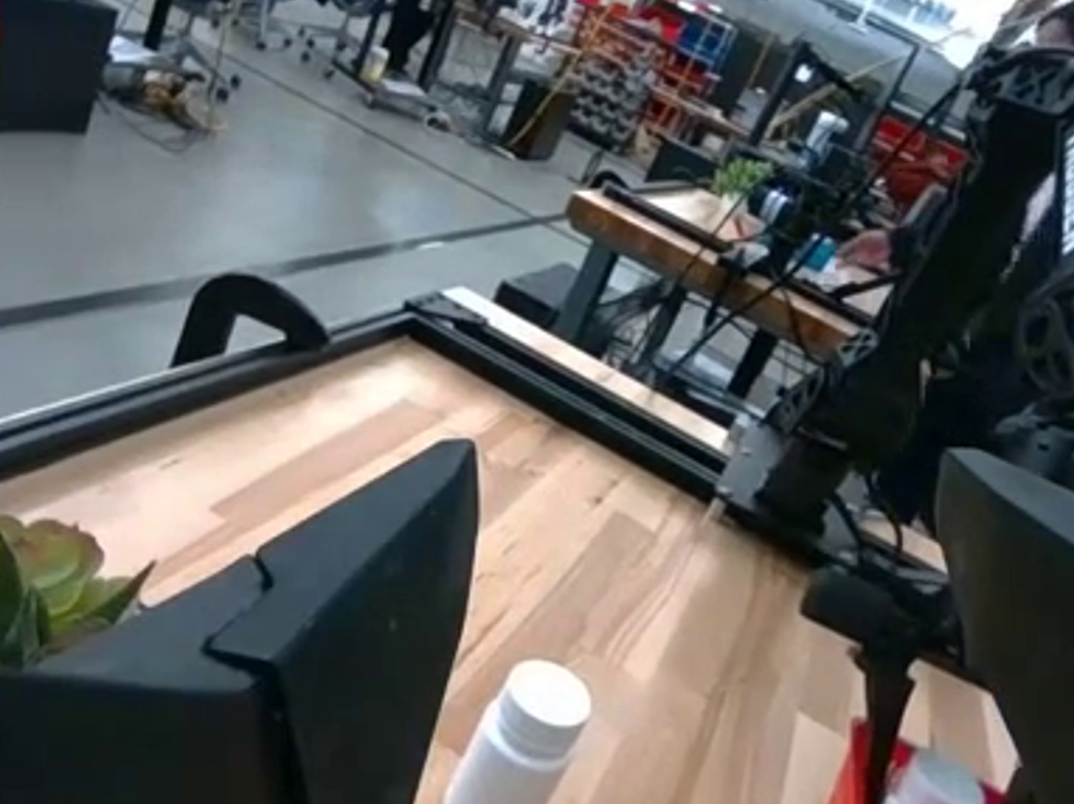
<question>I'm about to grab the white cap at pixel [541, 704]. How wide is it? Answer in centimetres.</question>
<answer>3.3 centimetres</answer>
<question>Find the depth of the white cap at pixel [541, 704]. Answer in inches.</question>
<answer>14.0 inches</answer>
